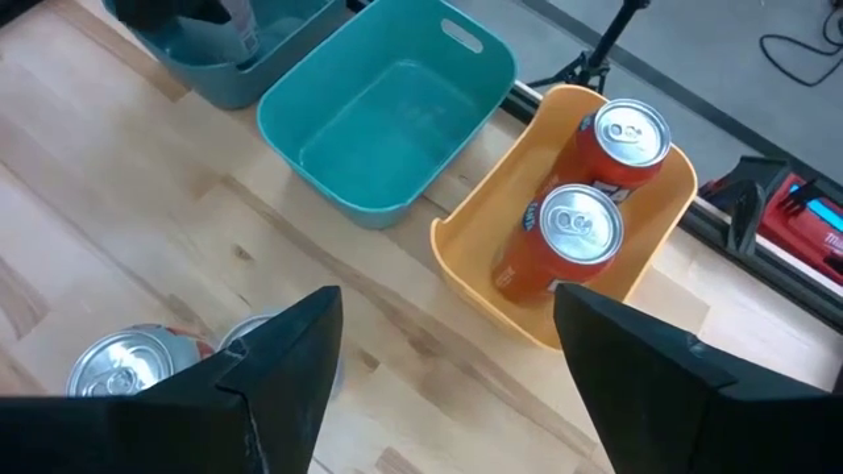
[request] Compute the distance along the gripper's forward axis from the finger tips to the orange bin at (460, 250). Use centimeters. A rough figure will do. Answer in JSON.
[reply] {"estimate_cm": 26}
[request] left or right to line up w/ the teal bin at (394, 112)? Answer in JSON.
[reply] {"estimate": "left"}
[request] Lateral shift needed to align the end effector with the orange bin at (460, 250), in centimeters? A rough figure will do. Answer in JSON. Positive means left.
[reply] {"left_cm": -3}
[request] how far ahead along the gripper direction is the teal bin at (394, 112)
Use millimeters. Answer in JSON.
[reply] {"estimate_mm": 352}
